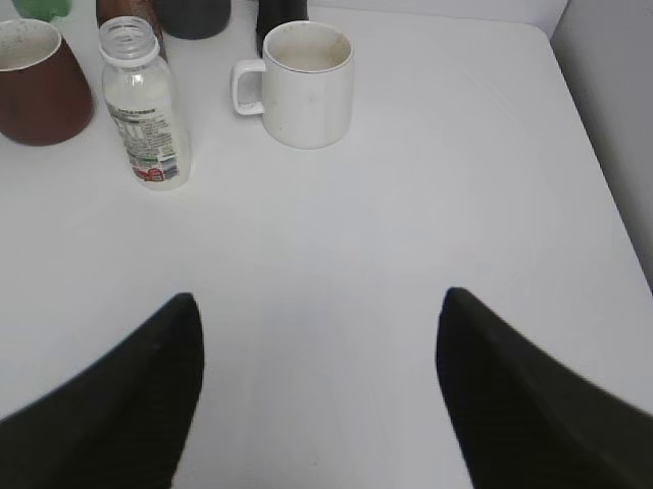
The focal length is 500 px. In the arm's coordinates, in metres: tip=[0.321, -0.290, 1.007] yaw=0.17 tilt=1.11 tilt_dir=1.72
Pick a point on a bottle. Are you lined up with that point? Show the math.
Bottle: at (139, 89)
Spot straight below the gripper: below the image
Error right in the image ≈ -0.122 m
Error up in the image ≈ 0.250 m
Image right, in the arm's axes = (cos(yaw), sin(yaw)) = (cos(0.17), sin(0.17)) = (0.986, 0.169)
Image up, in the arm's axes = (-sin(yaw), cos(yaw)) = (-0.169, 0.986)
Move = error right * image right + error up * image up = -0.122 * (0.986, 0.169) + 0.250 * (-0.169, 0.986) = (-0.163, 0.226) m
New position = tip + move = (0.321, -0.290) + (-0.163, 0.226) = (0.158, -0.064) m
Distance to move = sqrt((-0.163)^2 + 0.226^2) = 0.279 m
Lined up (within 0.02 m)? 0.279 >= 0.02, so no
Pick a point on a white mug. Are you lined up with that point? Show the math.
White mug: at (307, 112)
Spot straight below the gripper: below the image
Error right in the image ≈ -0.001 m
Error up in the image ≈ 0.305 m
Image right, in the arm's axes = (cos(yaw), sin(yaw)) = (cos(0.17), sin(0.17)) = (0.986, 0.169)
Image up, in the arm's axes = (-sin(yaw), cos(yaw)) = (-0.169, 0.986)
Move = error right * image right + error up * image up = -0.001 * (0.986, 0.169) + 0.305 * (-0.169, 0.986) = (-0.053, 0.301) m
New position = tip + move = (0.321, -0.290) + (-0.053, 0.301) = (0.268, 0.011) m
Distance to move = sqrt((-0.053)^2 + 0.301^2) = 0.306 m
Lined up (within 0.02 m)? 0.306 >= 0.02, so no
